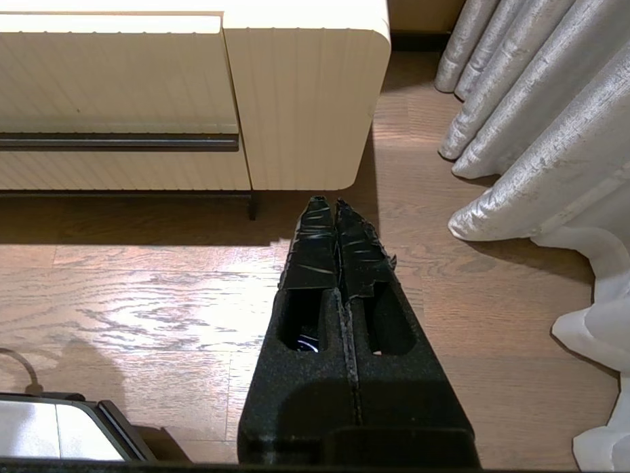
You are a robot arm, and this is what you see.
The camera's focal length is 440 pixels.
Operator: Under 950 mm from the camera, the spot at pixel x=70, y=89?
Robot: Yes
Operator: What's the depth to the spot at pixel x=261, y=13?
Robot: About 38.3 cm from the camera.
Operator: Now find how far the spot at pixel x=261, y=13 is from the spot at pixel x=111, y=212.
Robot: Around 53.5 cm, point to point.
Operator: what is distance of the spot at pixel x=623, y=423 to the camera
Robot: That's 68.4 cm.
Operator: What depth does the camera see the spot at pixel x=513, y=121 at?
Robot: The spot at pixel x=513, y=121 sits about 65.7 cm away.
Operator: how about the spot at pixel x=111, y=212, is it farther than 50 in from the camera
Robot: No
